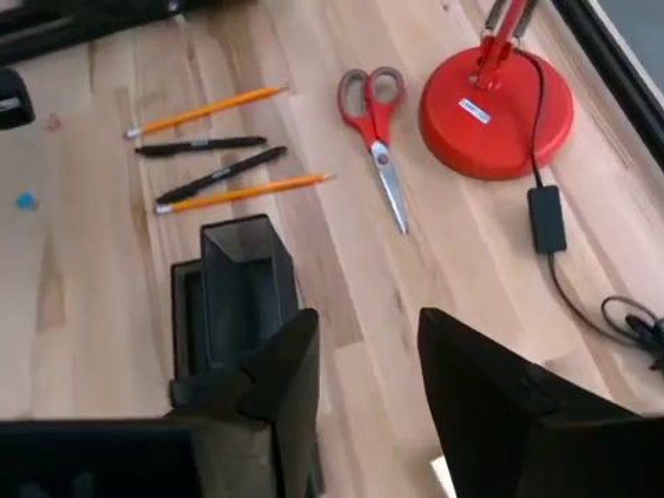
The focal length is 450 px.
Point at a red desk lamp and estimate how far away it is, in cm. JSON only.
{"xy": [482, 90], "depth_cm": 44.3}
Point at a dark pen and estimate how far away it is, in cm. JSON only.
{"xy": [187, 191], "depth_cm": 46.3}
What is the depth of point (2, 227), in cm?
47.4
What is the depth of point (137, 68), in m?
0.532
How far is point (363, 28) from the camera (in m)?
0.520
